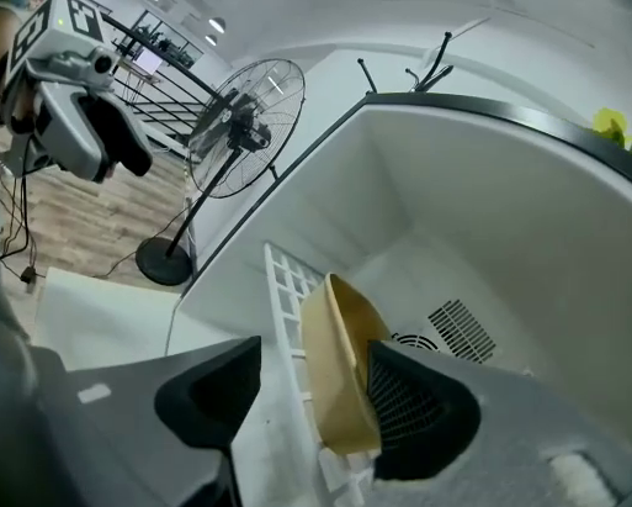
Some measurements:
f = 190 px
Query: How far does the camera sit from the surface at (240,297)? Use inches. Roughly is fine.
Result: 11 inches
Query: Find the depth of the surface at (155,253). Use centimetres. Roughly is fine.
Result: 102 centimetres
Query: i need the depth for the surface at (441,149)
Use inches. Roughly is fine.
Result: 4 inches
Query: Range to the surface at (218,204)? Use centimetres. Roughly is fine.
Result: 127 centimetres
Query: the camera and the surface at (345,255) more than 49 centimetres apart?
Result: No
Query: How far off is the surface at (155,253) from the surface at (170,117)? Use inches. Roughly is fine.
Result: 112 inches
